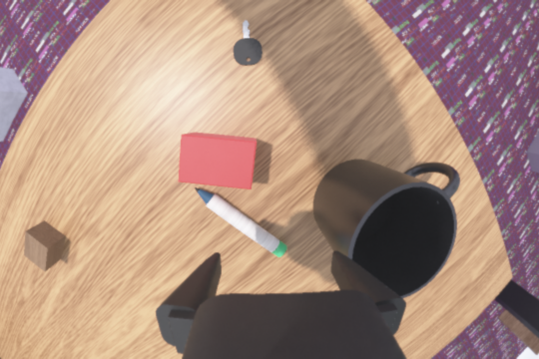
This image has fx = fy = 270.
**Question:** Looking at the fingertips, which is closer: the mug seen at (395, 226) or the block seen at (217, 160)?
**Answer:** the block

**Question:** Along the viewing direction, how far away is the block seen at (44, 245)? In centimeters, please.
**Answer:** about 22.0 centimeters

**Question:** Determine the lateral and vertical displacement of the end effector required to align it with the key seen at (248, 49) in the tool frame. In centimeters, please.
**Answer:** left 2.1 centimeters / up 15.3 centimeters

